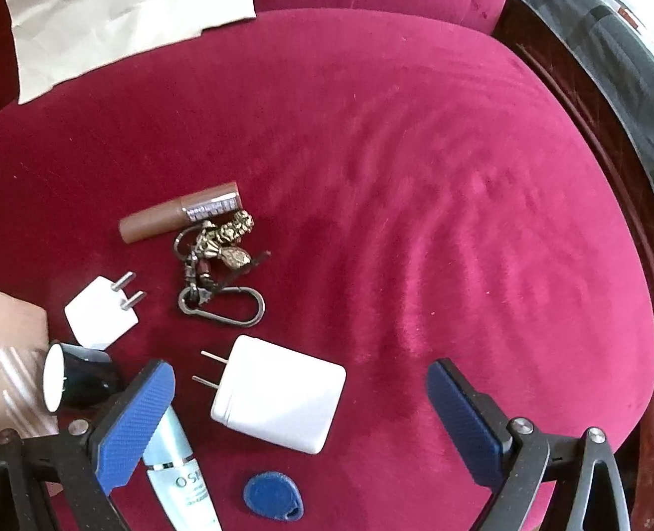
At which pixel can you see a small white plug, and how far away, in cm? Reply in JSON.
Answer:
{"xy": [101, 312], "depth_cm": 12.3}

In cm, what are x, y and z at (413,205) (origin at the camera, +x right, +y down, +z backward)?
(5.6, -3.8, -18.9)

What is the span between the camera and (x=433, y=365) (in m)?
0.11

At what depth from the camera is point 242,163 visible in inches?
7.17

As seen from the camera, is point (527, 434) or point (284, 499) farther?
point (284, 499)

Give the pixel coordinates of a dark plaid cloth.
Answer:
(647,91)

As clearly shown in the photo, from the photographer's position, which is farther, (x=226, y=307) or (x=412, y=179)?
(x=412, y=179)

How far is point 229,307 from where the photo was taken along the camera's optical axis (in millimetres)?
154

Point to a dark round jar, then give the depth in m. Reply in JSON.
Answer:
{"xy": [77, 375], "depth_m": 0.096}

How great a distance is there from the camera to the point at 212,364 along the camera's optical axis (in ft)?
0.47

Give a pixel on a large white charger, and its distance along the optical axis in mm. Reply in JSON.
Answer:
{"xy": [278, 394], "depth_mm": 120}

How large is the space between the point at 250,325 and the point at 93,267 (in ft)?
0.35

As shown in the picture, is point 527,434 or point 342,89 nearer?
point 527,434

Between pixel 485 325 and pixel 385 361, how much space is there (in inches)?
2.82

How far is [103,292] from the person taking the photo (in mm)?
126

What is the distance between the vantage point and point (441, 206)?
192mm

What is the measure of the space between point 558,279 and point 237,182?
0.809 ft

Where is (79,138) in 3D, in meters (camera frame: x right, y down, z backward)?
(-0.203, -0.109, -0.177)

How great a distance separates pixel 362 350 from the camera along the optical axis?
156mm

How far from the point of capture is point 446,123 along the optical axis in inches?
8.65

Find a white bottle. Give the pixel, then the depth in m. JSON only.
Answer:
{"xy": [186, 480], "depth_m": 0.105}

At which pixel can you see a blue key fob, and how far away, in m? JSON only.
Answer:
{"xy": [273, 494], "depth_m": 0.120}

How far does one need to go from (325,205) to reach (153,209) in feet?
0.33
